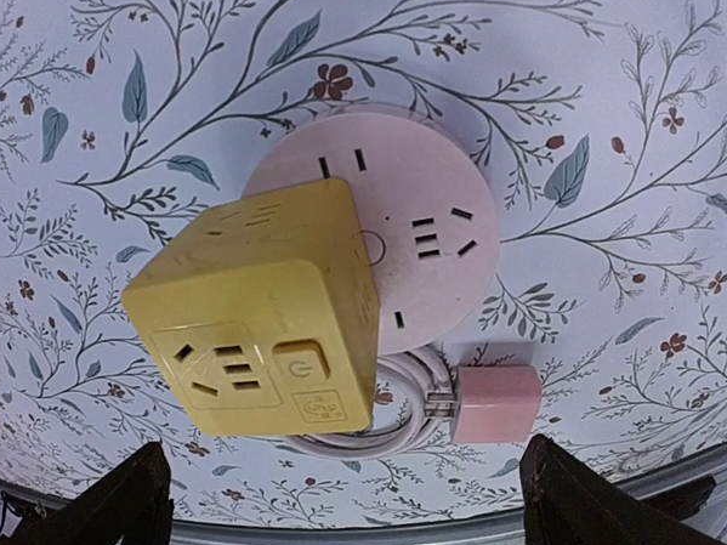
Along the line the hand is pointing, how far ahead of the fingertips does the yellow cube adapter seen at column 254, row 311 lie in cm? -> Close to 2.0 centimeters.
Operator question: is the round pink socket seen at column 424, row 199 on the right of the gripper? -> yes
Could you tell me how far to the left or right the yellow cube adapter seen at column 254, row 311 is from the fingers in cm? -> Should be 2.2 centimeters left.
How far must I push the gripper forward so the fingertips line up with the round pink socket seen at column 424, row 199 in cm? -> Roughly 7.4 centimeters ahead of the tips.
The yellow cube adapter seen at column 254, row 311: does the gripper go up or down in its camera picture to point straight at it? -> Up, in the image.
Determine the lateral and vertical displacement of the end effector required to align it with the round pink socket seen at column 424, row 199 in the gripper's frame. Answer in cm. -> It's 2.8 centimeters right and 4.5 centimeters up in the gripper's frame.
